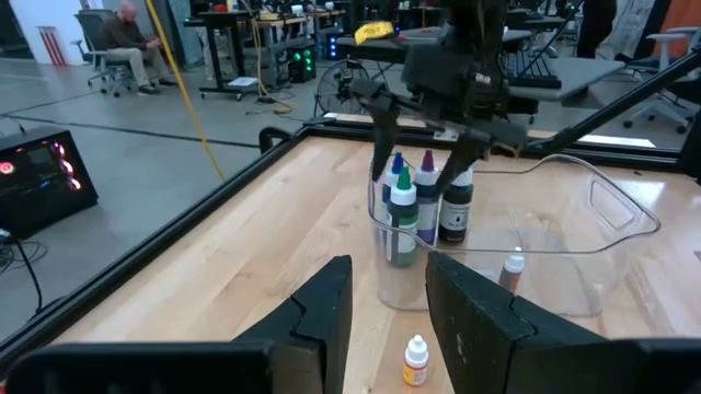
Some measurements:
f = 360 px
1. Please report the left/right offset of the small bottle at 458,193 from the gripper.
right 0.111 m
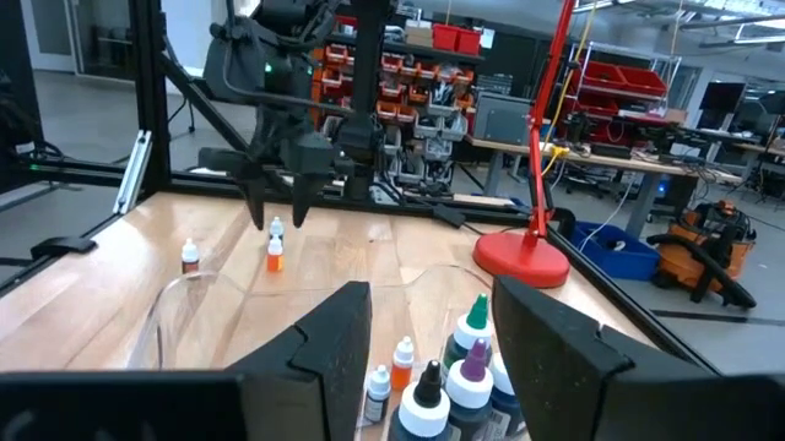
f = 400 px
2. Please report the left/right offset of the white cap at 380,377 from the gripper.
left 0.022 m
